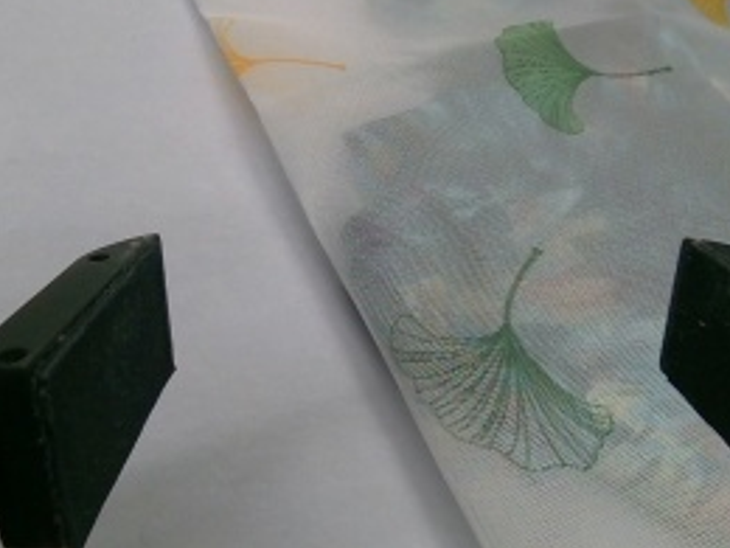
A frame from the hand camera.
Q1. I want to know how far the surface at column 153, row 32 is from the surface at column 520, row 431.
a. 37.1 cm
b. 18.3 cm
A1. b

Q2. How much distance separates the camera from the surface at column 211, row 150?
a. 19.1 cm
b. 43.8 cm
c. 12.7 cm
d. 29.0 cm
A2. a

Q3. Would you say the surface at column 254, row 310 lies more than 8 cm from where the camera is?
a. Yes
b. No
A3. a

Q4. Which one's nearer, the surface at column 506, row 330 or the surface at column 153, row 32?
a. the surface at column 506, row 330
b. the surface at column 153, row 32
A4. a

